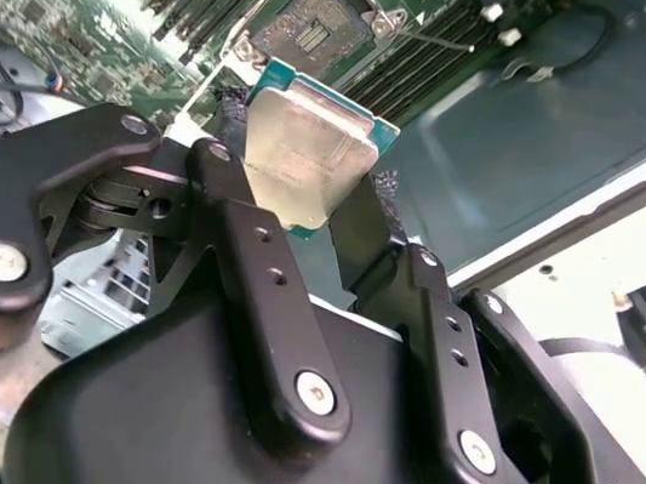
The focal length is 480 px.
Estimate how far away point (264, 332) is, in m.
0.067
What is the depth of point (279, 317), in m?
0.071
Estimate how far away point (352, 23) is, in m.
0.292
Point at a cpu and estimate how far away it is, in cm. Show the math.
Position in the image: (306, 143)
Edge pixels: (247, 120), (354, 185)
Span in the image = √((354 − 247)² + (185 − 120)²) = 125 px
True span ≈ 4.0 cm
Depth = focal length × true span ÷ span in the image = 480 × 4.0 ÷ 125 = 15.4 cm
